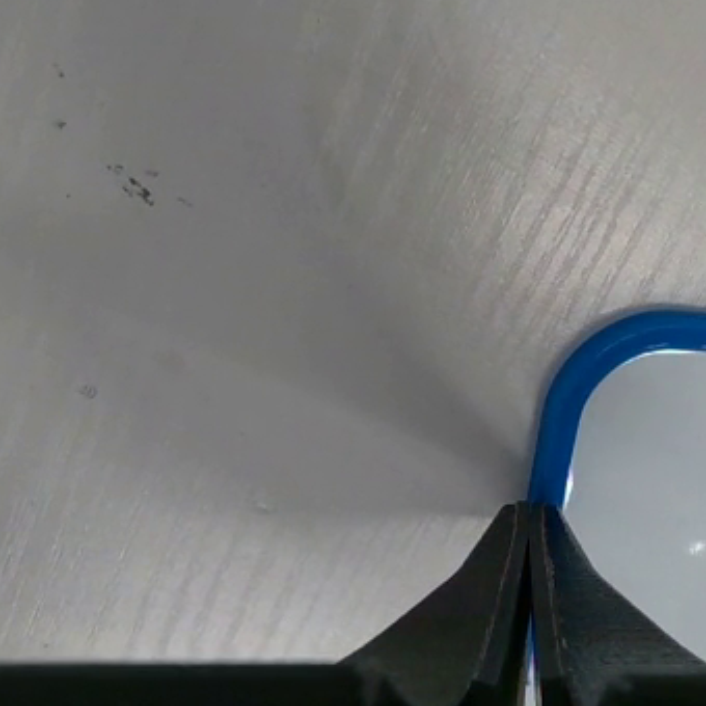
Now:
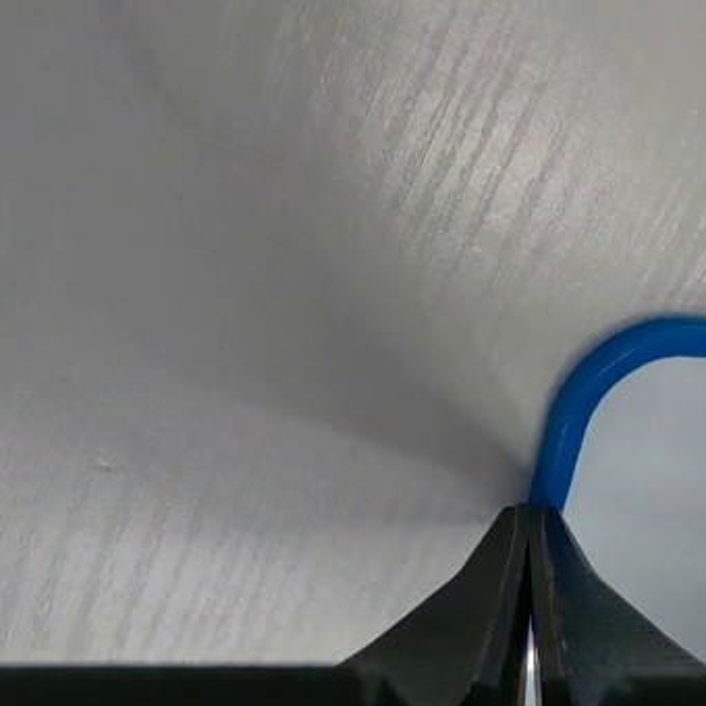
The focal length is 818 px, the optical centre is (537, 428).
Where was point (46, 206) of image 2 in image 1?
[246, 291]
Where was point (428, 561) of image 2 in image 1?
hidden
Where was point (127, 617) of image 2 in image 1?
[265, 644]
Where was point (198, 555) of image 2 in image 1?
[330, 593]
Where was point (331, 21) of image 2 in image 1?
[484, 149]
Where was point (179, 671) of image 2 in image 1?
on the gripper
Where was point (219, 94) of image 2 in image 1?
[390, 205]
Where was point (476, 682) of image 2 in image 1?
on the gripper
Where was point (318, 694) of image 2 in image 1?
on the gripper
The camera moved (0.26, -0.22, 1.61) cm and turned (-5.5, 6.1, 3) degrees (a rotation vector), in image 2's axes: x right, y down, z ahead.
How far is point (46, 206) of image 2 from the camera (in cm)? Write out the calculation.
Match in image 1: (246, 291)
Lens distortion: small
Without the rotation = (246, 291) rotated by (5.5, -6.1, -3) degrees = (127, 219)
Disparity in x = 127 - 46 = 81 px
Pixels from centre = 127 - 537 = -410 px
Depth = (focal length × move right - pixels from centre × move ahead) / disparity = (818 × 0.26 - (-410) × 1.61) / 81 = (212.68 - (-660.1)) / 81 = 872.78 / 81 = 10.8 cm
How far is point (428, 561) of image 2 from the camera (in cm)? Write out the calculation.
Match in image 1: hidden, so can't triangulate
Depth by eye ≈ 15.2 cm
